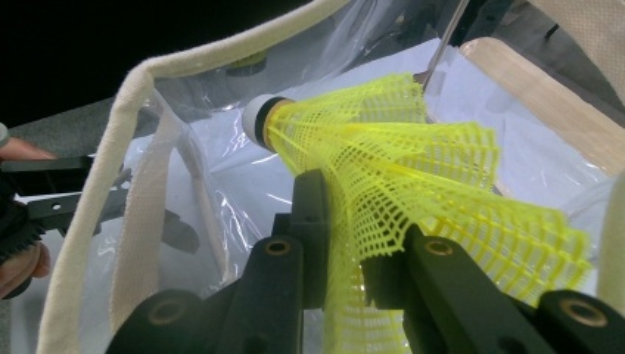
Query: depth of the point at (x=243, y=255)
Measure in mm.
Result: approx. 251 mm
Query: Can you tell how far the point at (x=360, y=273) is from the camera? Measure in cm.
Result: approx. 8.0 cm
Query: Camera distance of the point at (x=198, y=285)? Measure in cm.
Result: approx. 24.3 cm
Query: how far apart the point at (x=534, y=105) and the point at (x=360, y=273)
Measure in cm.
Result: approx. 39.3 cm
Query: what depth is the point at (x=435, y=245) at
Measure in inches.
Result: approx. 2.8 in
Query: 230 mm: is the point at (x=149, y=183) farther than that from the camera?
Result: no
